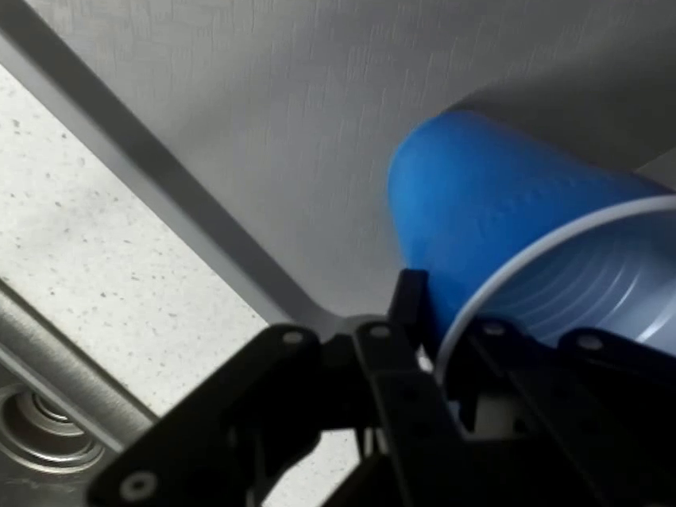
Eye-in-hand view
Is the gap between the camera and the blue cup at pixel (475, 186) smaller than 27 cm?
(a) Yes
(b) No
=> a
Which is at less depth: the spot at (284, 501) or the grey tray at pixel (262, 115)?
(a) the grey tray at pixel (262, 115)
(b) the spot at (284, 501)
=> b
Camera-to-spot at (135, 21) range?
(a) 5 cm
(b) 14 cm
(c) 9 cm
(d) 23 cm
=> d
